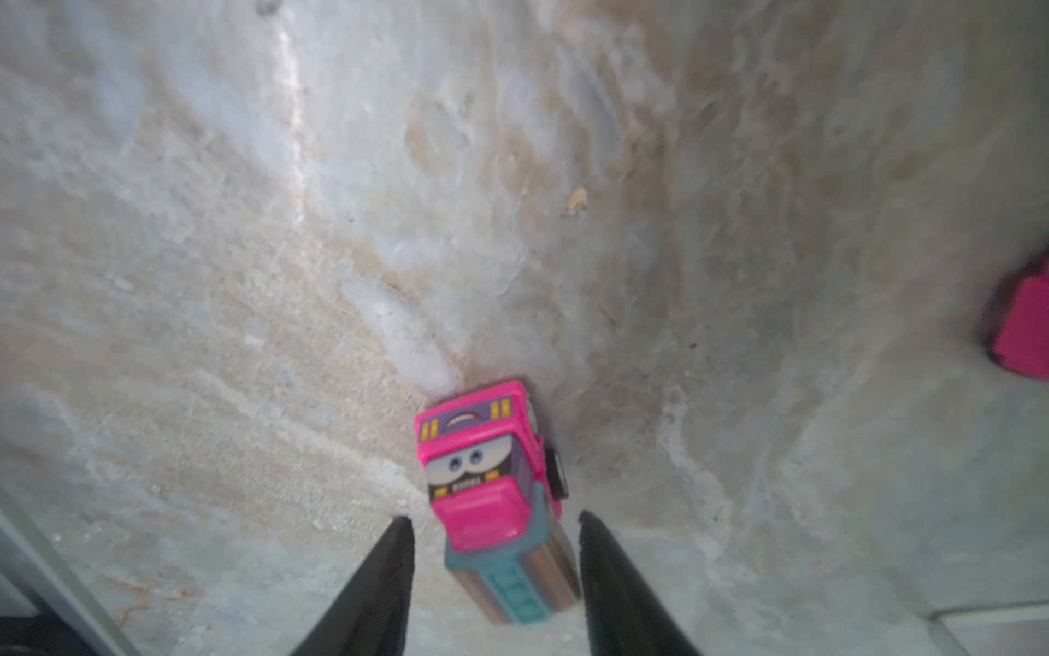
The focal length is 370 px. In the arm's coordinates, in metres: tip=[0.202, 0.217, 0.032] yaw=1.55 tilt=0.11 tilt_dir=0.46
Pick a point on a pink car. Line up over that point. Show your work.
Pink car: pixel (486, 458)
Where the gripper would land: (492, 537)
Error right in the image: about -0.002 m
Error up in the image: about 0.027 m
Image right, in the arm's axes = (cos(yaw), sin(yaw)) = (cos(1.55), sin(1.55)) = (0.021, 1.000)
Image up, in the arm's axes = (-sin(yaw), cos(yaw)) = (-1.000, 0.021)
Move = error right * image right + error up * image up = -0.002 * (0.021, 1.000) + 0.027 * (-1.000, 0.021) = (-0.027, -0.001) m
Target = tip + move = (0.202, 0.217) + (-0.027, -0.001) = (0.175, 0.216) m
Length of the move = sqrt((-0.027)^2 + (-0.001)^2) = 0.027 m
Lined up before the move (within 0.02 m)? 0.027 >= 0.02, so no
